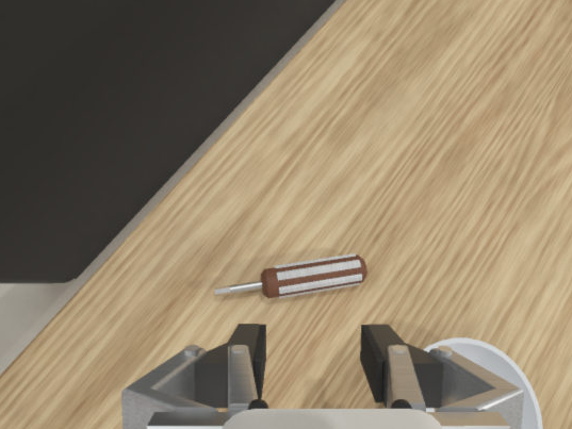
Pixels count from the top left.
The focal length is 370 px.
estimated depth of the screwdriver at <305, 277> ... 9.3 inches.
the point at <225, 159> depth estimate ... 10.4 inches.
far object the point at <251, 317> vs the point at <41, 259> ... The point at <41, 259>.
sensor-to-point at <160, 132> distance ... 32.1 inches.
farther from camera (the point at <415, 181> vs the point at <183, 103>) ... The point at <183, 103>.
